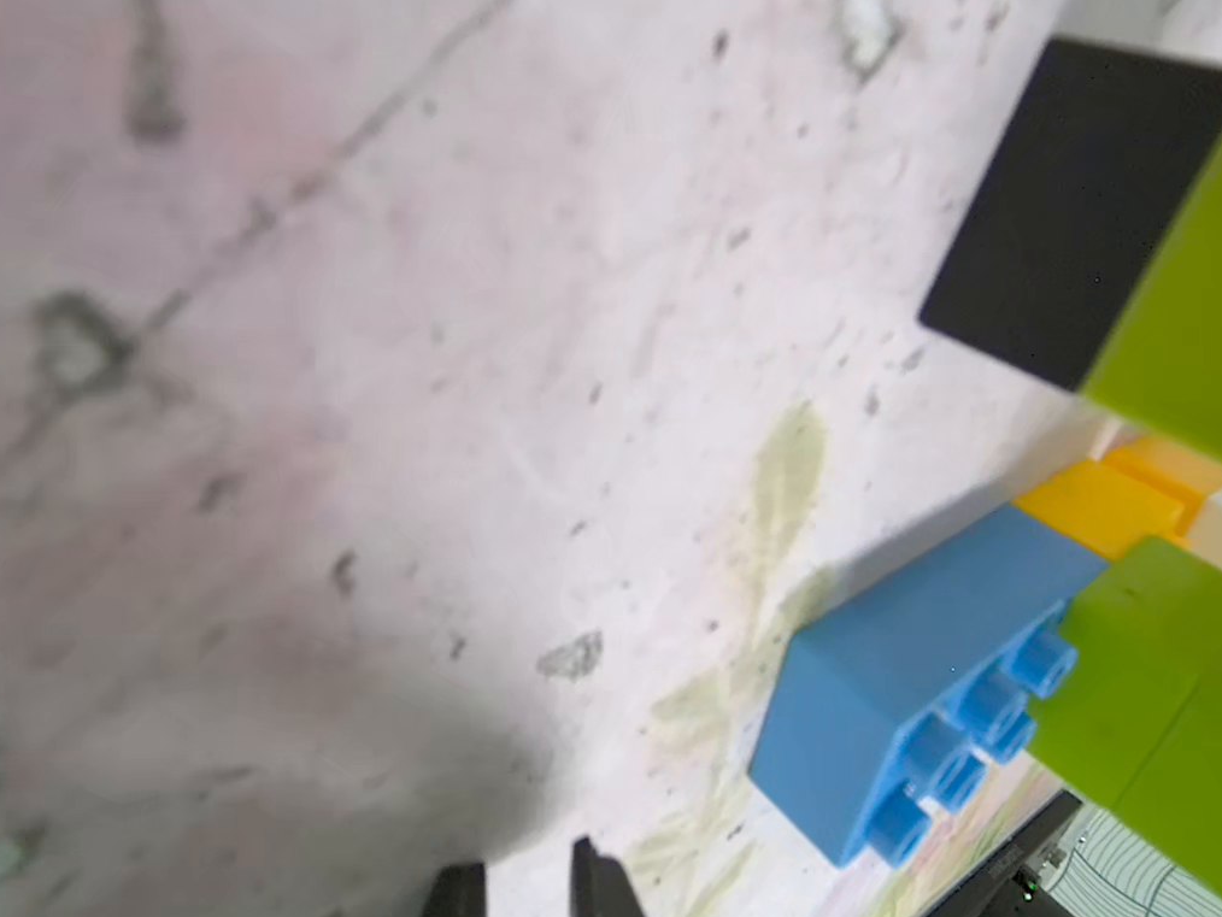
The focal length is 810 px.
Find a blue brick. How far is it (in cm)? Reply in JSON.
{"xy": [920, 674], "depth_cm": 11.5}
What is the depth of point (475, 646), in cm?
7.6
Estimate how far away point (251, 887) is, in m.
0.073
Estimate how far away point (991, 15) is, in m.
0.079
